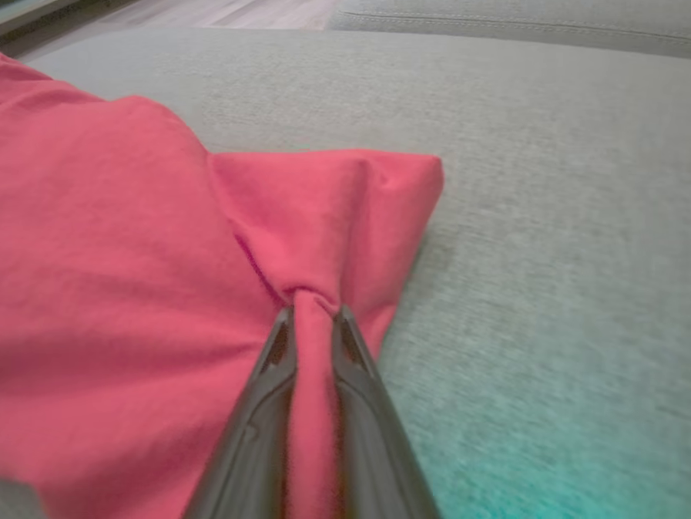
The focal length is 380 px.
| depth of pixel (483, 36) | 42.1 cm. |
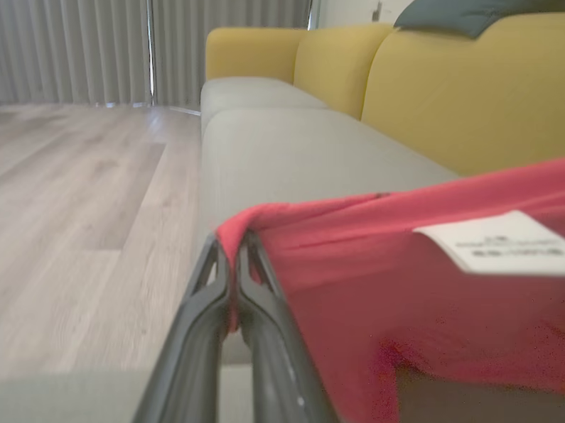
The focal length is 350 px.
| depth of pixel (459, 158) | 88.7 cm. |
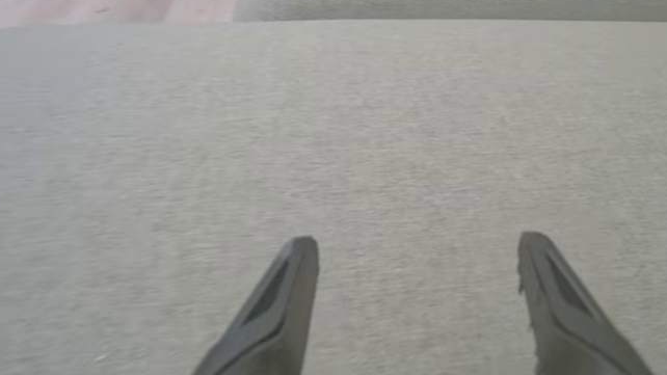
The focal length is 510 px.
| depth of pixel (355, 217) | 19.0 cm. |
